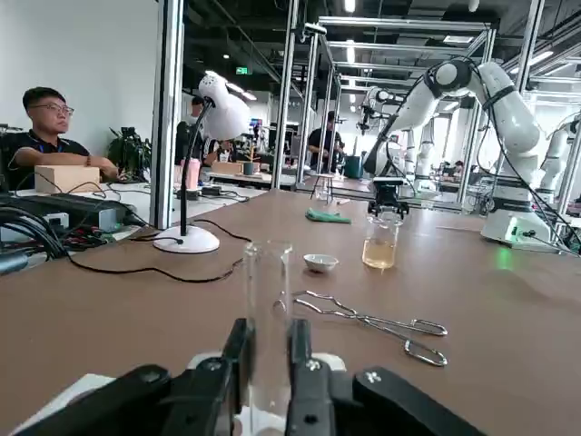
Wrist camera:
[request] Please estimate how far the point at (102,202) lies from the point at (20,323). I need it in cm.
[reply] About 53 centimeters.
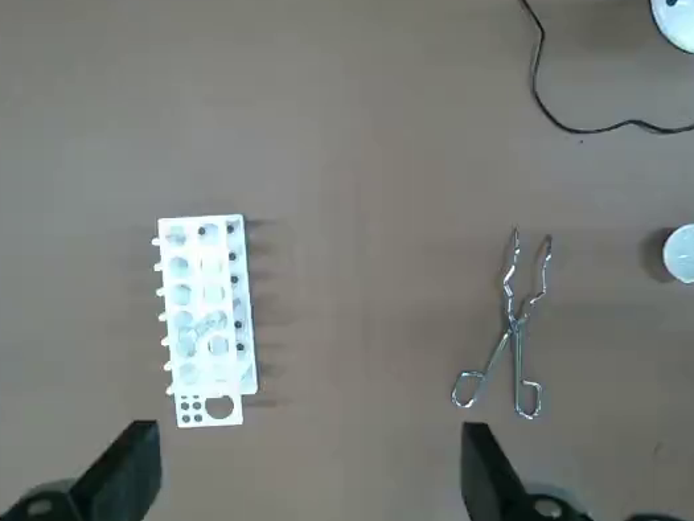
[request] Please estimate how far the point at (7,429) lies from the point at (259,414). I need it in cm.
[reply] About 32 centimeters.
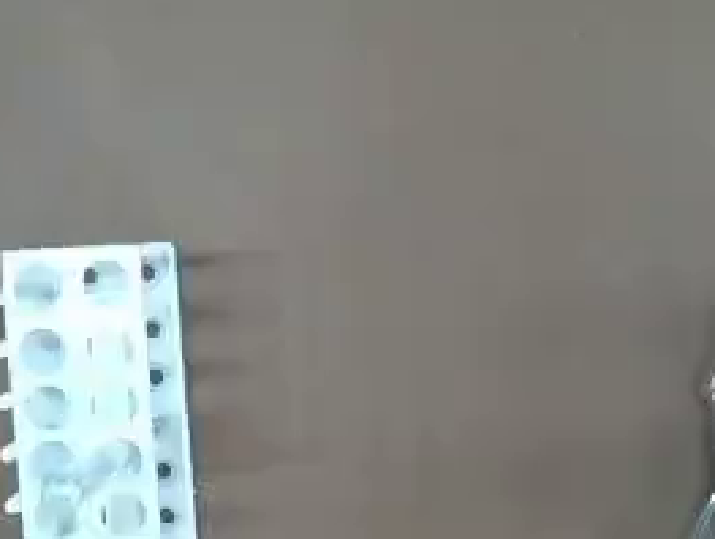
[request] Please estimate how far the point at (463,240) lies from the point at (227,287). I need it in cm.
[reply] About 14 centimeters.
